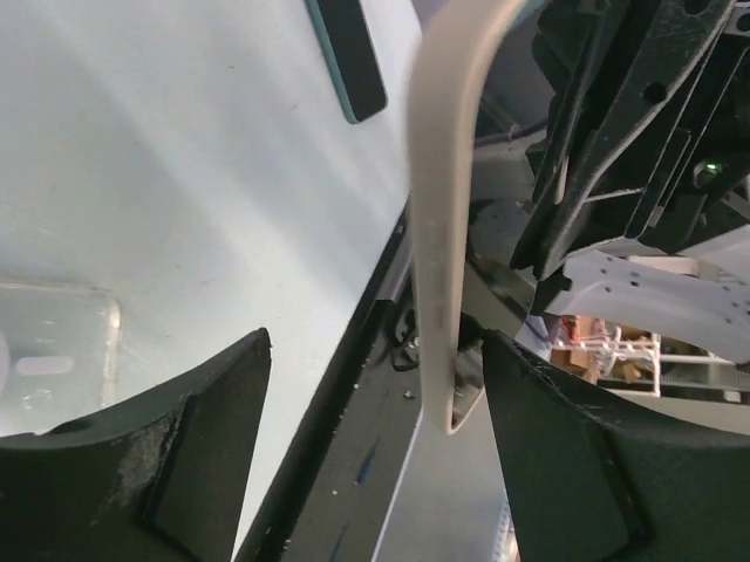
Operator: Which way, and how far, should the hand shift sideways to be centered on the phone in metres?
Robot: left: 0.03 m
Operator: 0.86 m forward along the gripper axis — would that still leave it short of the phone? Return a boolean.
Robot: false
